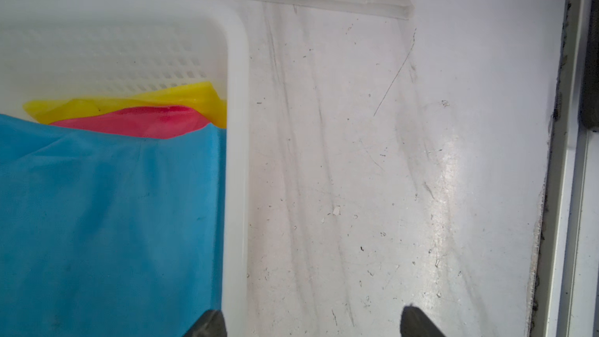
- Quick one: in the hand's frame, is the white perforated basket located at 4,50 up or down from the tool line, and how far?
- Up by 7.3 cm
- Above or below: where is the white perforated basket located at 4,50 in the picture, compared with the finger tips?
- Above
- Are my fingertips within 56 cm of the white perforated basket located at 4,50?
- Yes
